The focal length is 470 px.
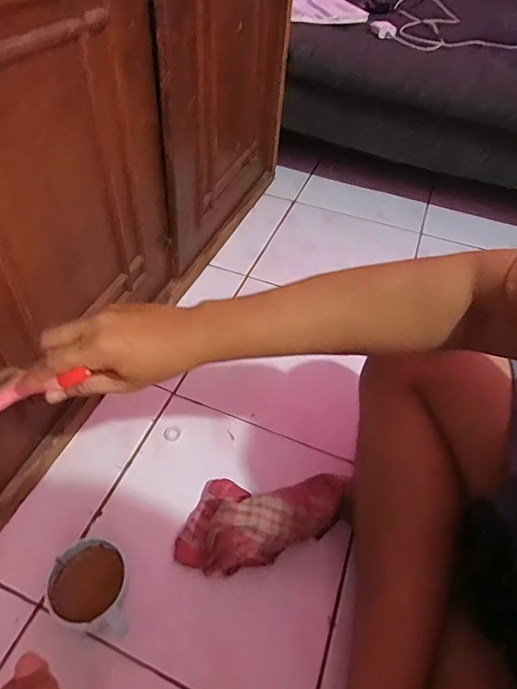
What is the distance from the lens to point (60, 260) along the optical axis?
0.53 metres

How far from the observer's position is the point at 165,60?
0.55 metres

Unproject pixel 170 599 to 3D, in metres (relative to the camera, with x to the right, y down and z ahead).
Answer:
(-0.098, 0.276, 0.554)

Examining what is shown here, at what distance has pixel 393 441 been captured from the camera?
0.51 meters

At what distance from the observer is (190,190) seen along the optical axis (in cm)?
74.3

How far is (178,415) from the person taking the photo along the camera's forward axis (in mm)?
700

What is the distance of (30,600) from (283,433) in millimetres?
355

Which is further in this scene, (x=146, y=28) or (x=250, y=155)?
(x=250, y=155)

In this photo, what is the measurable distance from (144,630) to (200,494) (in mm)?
156

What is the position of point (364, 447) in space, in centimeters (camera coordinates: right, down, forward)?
(11.2, 10.6, 52.0)

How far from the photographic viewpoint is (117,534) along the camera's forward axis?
0.59m

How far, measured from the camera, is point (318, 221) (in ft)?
3.43

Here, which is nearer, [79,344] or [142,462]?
[79,344]

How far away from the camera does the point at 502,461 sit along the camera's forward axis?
46.7 cm

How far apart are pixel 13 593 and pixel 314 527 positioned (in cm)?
33.9

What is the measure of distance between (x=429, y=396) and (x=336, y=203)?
715 millimetres

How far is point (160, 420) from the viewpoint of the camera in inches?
27.04

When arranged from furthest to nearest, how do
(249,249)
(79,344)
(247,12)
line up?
1. (249,249)
2. (247,12)
3. (79,344)

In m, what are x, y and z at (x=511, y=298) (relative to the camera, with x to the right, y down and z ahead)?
(0.181, -0.035, 0.338)

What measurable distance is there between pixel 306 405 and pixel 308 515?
0.589 ft

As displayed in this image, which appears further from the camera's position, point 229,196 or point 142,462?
point 229,196

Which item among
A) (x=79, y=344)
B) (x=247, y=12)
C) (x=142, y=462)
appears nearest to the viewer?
(x=79, y=344)

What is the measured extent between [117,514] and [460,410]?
41.9 cm
